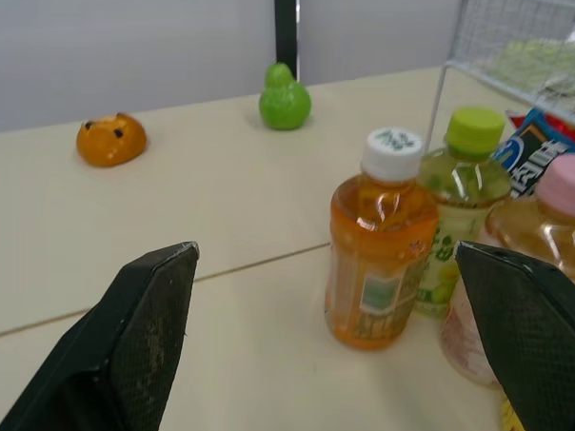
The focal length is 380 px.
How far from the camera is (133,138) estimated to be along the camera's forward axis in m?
0.47

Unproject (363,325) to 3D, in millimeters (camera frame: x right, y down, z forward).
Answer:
(50, 73, 244)

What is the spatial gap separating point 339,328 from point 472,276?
17.7cm

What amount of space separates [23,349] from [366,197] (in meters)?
0.26

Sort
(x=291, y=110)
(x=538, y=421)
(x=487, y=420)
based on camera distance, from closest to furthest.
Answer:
(x=538, y=421) < (x=487, y=420) < (x=291, y=110)

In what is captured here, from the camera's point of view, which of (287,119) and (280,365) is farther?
(287,119)

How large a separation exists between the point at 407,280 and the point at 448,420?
0.09 m

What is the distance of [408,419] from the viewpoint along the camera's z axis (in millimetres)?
221

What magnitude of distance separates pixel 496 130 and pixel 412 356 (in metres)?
0.15

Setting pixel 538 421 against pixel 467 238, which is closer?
pixel 538 421

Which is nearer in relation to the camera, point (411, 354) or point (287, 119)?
point (411, 354)

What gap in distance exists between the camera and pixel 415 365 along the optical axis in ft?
0.81

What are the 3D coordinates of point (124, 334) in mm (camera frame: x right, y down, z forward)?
(-27, 19, 61)

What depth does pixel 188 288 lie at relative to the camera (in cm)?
9.3

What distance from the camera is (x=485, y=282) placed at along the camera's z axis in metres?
0.09

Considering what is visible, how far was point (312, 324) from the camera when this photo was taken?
0.28 m

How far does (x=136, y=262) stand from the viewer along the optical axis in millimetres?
82

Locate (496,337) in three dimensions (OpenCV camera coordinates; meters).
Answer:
(0.046, 0.027, 0.081)

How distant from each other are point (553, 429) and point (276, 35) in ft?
2.50

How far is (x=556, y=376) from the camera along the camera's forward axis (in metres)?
0.06

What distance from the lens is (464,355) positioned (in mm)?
236

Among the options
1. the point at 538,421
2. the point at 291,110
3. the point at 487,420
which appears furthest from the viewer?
the point at 291,110

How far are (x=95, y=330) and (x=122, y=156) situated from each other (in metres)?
0.44
